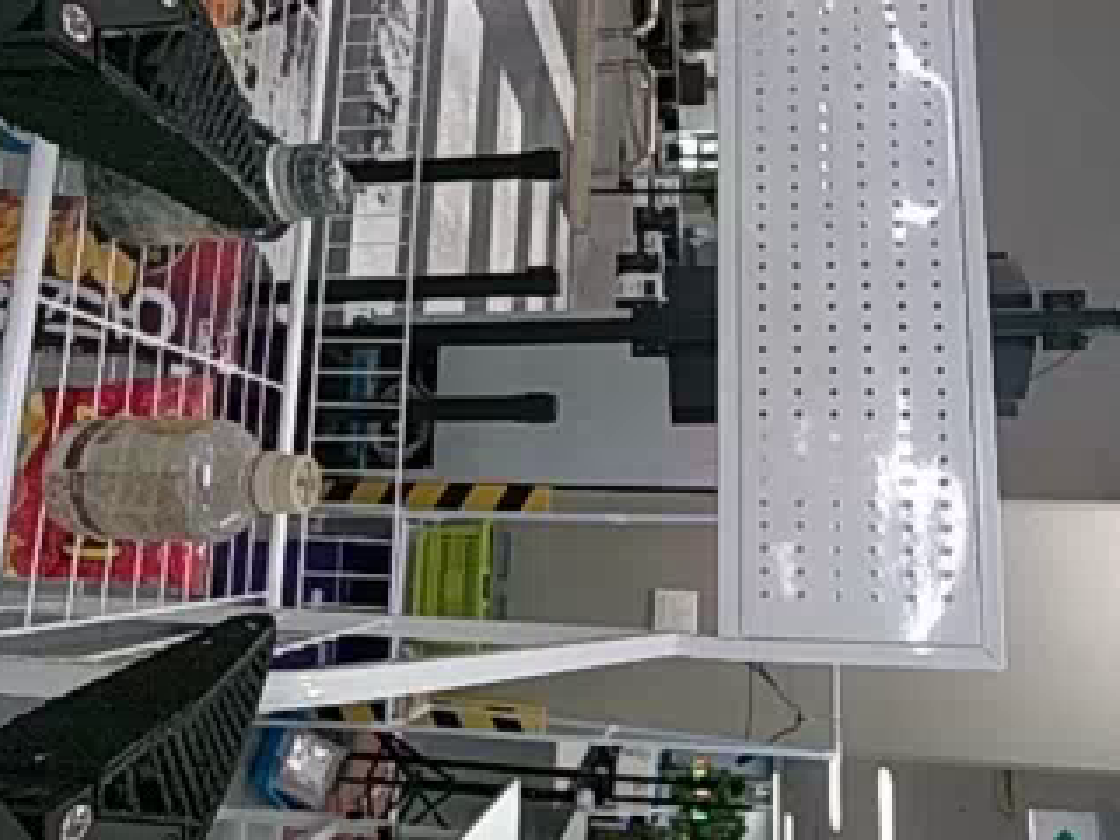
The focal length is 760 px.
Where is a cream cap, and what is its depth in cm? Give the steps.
Pixel: (288, 484)
Edges: (253, 483), (320, 483)
Span in pixels = 320 - 253 = 67 px
True span ~ 3.2 cm
Depth = focal length * true span / span in pixels = 760 * 3.2 / 67 = 36.3 cm
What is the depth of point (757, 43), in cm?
59.5
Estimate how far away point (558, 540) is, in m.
2.252
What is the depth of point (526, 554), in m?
2.263
